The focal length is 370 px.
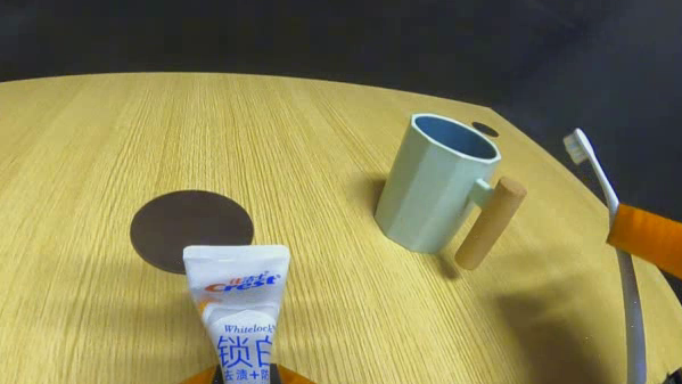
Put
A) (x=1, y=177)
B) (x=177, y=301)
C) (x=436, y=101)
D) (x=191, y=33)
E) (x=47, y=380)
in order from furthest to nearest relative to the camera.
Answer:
(x=436, y=101) > (x=191, y=33) > (x=1, y=177) > (x=177, y=301) > (x=47, y=380)

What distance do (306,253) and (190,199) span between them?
10.7cm

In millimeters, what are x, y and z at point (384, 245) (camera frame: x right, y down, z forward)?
(37, 49, 297)

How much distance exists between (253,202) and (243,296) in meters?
0.17

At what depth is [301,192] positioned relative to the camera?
32.9 centimetres

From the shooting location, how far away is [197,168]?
32.0 cm

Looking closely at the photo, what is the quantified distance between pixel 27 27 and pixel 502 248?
0.76m

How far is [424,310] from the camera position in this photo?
24.7cm

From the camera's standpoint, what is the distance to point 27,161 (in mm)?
261

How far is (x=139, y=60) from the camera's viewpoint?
51.2cm

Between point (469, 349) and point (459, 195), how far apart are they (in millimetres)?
124

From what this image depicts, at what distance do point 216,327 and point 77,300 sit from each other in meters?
0.12

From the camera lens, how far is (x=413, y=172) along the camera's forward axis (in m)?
0.27

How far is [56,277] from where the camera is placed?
6.90 inches

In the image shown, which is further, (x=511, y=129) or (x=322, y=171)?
(x=511, y=129)

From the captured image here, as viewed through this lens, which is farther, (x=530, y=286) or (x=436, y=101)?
(x=436, y=101)

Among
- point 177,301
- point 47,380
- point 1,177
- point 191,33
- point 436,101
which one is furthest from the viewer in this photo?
point 436,101

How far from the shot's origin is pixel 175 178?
0.30 meters

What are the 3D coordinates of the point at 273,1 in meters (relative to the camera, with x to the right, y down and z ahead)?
(-0.086, -0.357, 0.520)

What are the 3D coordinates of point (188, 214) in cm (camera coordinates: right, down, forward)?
(-11.6, 1.9, 26.0)

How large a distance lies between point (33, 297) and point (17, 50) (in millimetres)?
555

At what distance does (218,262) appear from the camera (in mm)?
137
